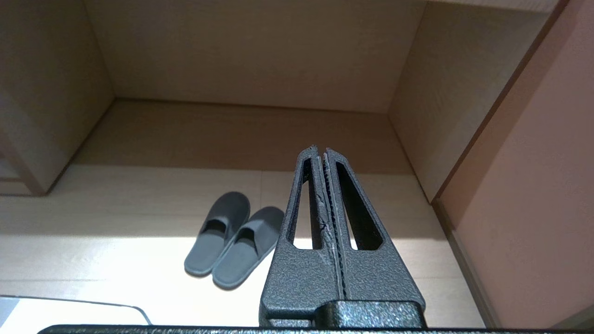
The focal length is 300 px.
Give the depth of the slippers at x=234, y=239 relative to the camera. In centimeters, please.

Maybe 81 centimeters.

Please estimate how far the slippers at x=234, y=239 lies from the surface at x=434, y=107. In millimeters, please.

Roughly 755 millimeters in a straight line.

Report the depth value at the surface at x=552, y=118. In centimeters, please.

I'd say 60 centimeters.

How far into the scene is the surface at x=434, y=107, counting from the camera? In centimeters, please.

Its depth is about 99 centimeters.

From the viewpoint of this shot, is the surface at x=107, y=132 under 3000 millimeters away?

yes

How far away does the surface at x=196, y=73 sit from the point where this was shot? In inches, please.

That's 47 inches.

